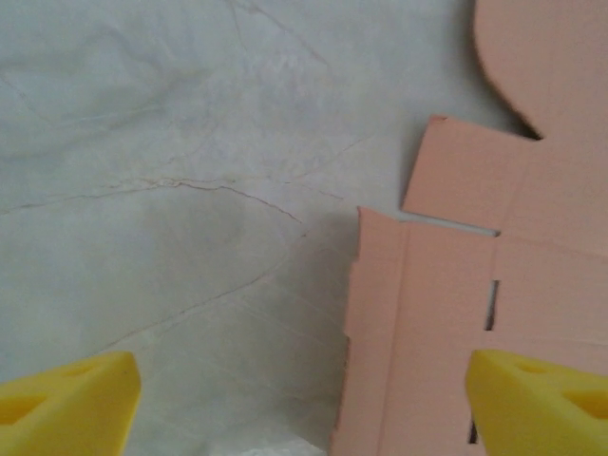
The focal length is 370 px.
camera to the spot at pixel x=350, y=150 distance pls Around 132 millimeters
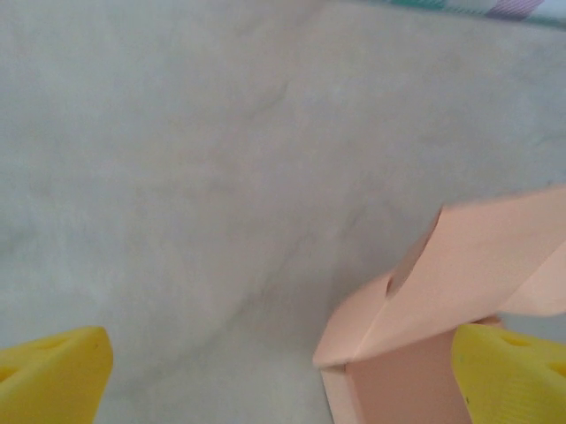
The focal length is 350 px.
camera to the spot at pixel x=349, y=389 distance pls Around 265 millimeters
